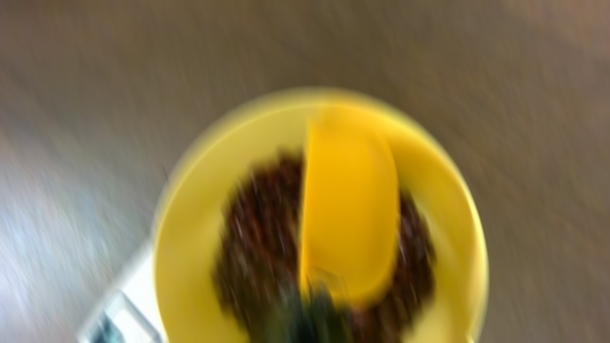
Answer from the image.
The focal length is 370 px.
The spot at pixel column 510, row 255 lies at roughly 18.9 cm from the camera.
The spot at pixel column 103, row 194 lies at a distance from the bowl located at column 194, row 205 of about 12.9 cm.
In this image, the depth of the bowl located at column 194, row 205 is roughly 16.2 cm.
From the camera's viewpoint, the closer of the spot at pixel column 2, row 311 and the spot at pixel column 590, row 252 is the spot at pixel column 590, row 252.
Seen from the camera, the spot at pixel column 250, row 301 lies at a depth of 16.5 cm.
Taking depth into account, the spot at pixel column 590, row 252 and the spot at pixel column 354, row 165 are 14.2 cm apart.
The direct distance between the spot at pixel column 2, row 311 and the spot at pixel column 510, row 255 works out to 32.5 cm.
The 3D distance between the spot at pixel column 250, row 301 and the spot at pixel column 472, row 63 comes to 18.2 cm.
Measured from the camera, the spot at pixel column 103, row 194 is 25.4 cm away.
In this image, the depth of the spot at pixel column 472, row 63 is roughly 21.6 cm.
